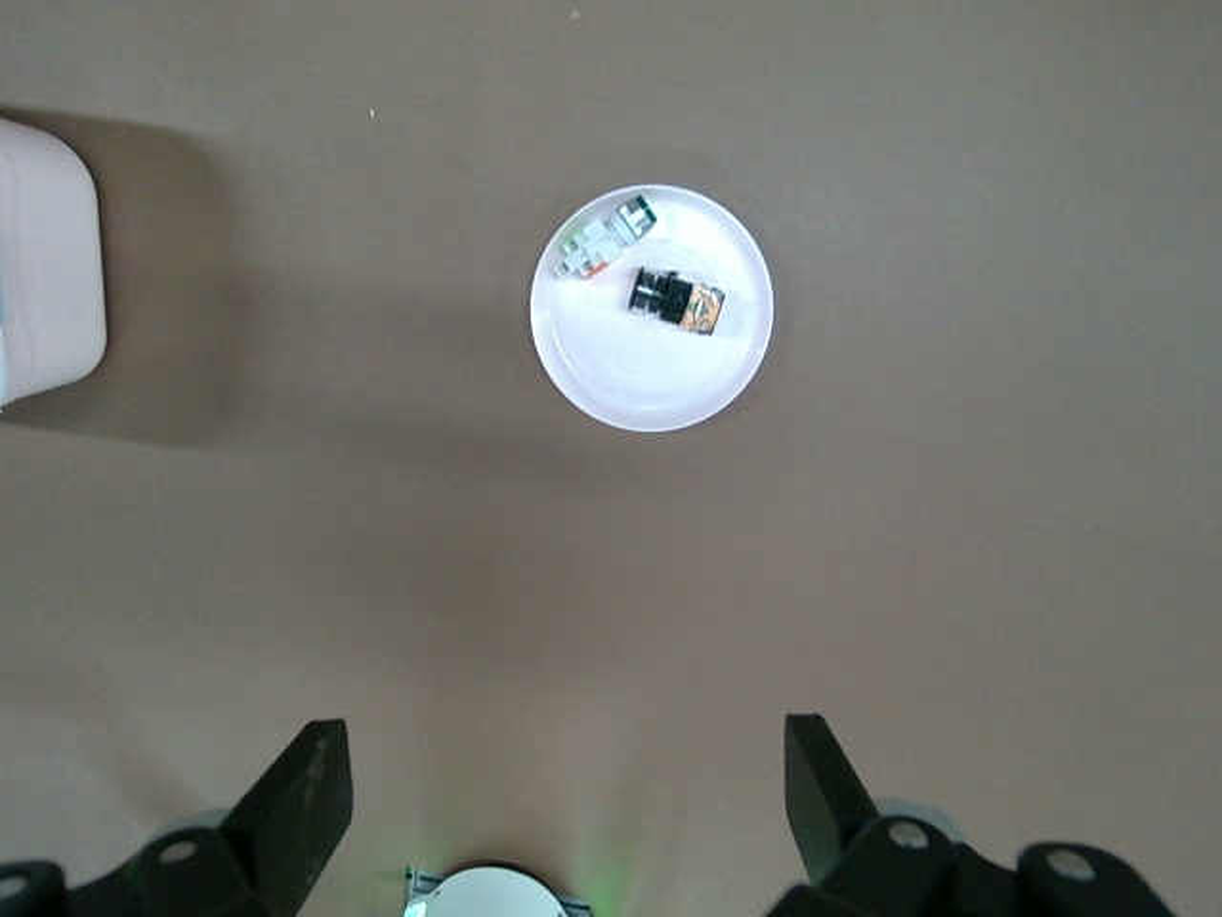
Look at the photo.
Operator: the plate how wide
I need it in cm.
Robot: 18.6 cm.
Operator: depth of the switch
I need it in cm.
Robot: 54.8 cm.
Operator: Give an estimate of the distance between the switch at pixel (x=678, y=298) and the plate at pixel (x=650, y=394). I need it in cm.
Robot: 8.2 cm.
